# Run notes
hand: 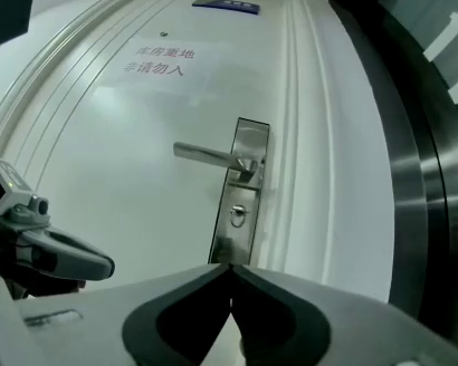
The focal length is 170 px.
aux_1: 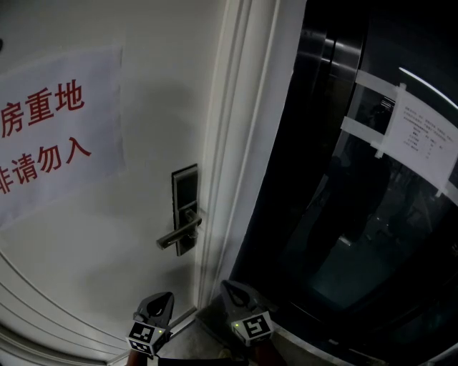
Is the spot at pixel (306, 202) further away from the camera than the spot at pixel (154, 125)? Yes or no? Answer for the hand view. no
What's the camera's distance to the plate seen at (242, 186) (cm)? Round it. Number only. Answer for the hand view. 29
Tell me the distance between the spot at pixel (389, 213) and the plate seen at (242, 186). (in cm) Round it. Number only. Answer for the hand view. 33
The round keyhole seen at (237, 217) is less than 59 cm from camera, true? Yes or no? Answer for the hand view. yes
